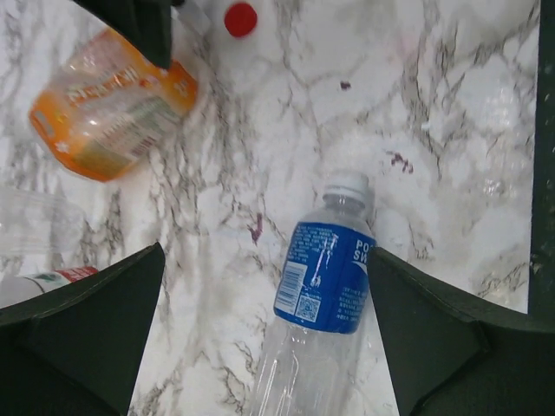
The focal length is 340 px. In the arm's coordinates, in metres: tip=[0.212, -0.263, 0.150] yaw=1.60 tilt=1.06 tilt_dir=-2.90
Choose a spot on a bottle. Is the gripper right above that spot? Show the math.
Bottle: at (309, 350)
Where the gripper would land: (312, 257)
Offset right in the image ~ -0.023 m
Offset up in the image ~ -0.074 m
Image right, in the arm's axes = (cos(yaw), sin(yaw)) = (cos(1.60), sin(1.60)) = (-0.029, 1.000)
Image up, in the arm's axes = (-sin(yaw), cos(yaw)) = (-1.000, -0.029)
Move = offset right * image right + offset up * image up = -0.023 * (-0.029, 1.000) + (-0.074) * (-1.000, -0.029) = (0.075, -0.021) m
Goal = tip + move = (0.212, -0.263) + (0.075, -0.021) = (0.287, -0.284) m
Distance to move = sqrt(0.075**2 + (-0.021)**2) = 0.078 m
Lined up (within 0.02 m)? 0.078 >= 0.02, so no
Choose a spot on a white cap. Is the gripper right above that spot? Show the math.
White cap: at (345, 182)
Where the gripper would land: (312, 257)
Offset right in the image ~ 0.017 m
Offset up in the image ~ 0.057 m
Image right, in the arm's axes = (cos(yaw), sin(yaw)) = (cos(1.60), sin(1.60)) = (-0.029, 1.000)
Image up, in the arm's axes = (-sin(yaw), cos(yaw)) = (-1.000, -0.029)
Move = offset right * image right + offset up * image up = 0.017 * (-0.029, 1.000) + 0.057 * (-1.000, -0.029) = (-0.057, 0.015) m
Goal = tip + move = (0.212, -0.263) + (-0.057, 0.015) = (0.155, -0.248) m
Distance to move = sqrt((-0.057)**2 + 0.015**2) = 0.059 m
Lined up (within 0.02 m)? 0.059 >= 0.02, so no
